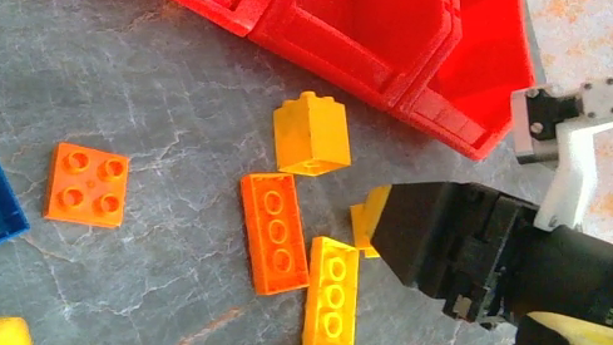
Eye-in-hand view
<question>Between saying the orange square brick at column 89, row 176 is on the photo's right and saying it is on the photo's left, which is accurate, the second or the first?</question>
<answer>The second.</answer>
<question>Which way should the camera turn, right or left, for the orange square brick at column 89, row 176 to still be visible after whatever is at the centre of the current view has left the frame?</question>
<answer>Left.</answer>
